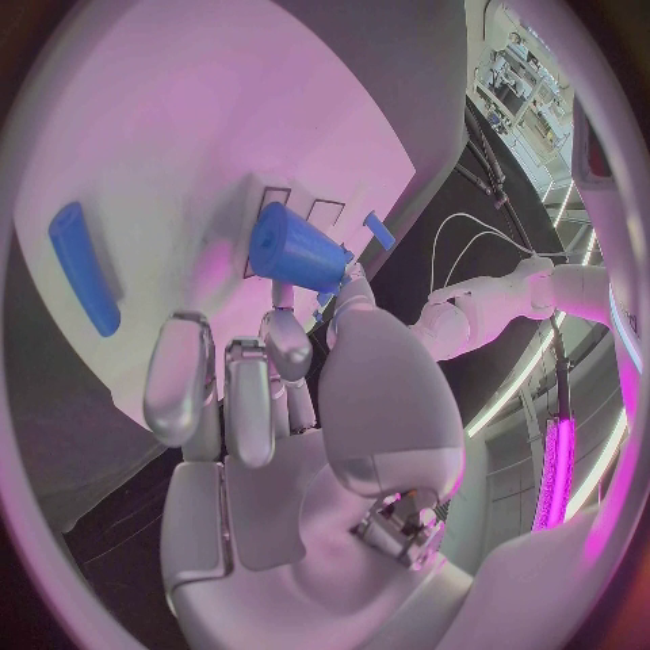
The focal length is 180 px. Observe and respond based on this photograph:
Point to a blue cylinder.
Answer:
(85, 266)

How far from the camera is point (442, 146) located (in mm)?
232

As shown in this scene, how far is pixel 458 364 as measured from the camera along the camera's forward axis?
2.659ft

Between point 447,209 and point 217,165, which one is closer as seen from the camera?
point 217,165

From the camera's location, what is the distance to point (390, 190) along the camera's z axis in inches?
8.64

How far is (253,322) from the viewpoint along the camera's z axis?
0.669ft

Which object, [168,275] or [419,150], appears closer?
[168,275]

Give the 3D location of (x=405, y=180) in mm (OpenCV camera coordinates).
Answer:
(135, -178, 231)

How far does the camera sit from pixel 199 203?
6.9cm

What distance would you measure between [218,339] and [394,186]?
0.274m

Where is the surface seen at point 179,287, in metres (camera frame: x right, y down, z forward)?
(-0.084, -0.017, 0.090)

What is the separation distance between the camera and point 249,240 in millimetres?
97

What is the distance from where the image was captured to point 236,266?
0.115m

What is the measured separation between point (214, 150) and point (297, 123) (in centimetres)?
4.5

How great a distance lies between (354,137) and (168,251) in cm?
13.4

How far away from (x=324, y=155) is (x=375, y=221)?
0.122 metres

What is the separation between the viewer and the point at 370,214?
0.674 feet

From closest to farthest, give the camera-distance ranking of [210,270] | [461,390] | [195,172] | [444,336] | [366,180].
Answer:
[195,172]
[210,270]
[366,180]
[444,336]
[461,390]
